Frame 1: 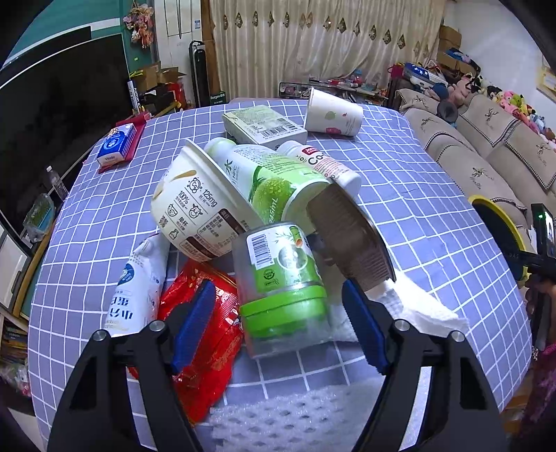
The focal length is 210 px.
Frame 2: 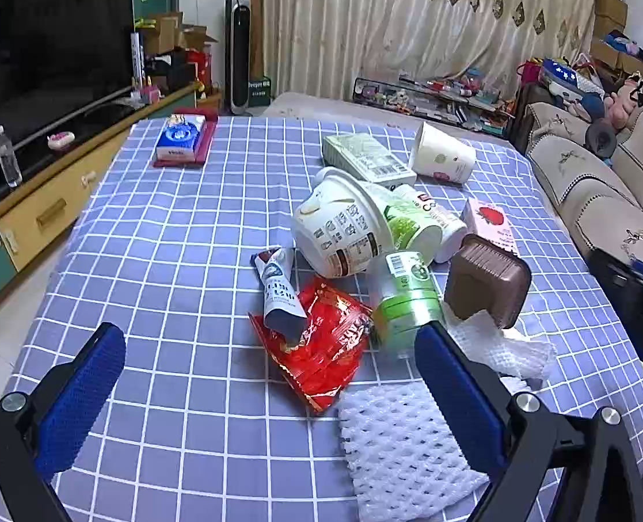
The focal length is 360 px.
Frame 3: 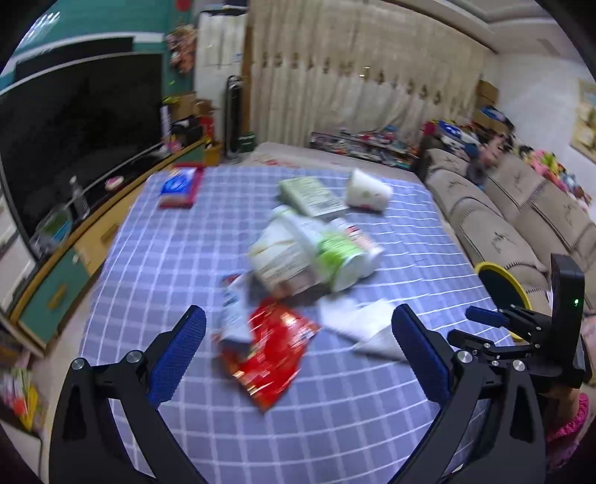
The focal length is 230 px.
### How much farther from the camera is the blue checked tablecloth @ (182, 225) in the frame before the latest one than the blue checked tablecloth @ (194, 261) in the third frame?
52 millimeters

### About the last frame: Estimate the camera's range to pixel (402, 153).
roughly 2283 millimeters

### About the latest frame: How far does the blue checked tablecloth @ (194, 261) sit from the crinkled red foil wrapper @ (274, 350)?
roughly 161 millimeters

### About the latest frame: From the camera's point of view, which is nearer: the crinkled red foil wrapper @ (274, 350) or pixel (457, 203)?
the crinkled red foil wrapper @ (274, 350)

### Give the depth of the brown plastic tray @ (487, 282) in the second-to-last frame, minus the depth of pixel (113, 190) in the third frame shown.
-784 millimeters

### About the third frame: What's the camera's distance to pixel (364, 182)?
roughly 397 millimeters

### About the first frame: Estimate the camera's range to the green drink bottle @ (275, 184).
roughly 138 millimeters

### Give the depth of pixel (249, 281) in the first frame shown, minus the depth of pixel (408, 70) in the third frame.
-1744 millimeters

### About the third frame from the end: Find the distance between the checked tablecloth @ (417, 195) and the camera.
roughly 223 millimeters

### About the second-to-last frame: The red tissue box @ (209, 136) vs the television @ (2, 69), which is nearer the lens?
the red tissue box

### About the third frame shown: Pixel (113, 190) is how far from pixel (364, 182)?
roughly 1401 millimeters

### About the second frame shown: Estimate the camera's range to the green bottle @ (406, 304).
roughly 238 millimeters

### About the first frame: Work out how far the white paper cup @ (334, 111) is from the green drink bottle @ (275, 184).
roughly 211 millimeters

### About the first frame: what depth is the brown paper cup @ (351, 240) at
roughly 110 millimeters

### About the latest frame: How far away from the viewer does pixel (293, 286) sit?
roughly 226 millimeters

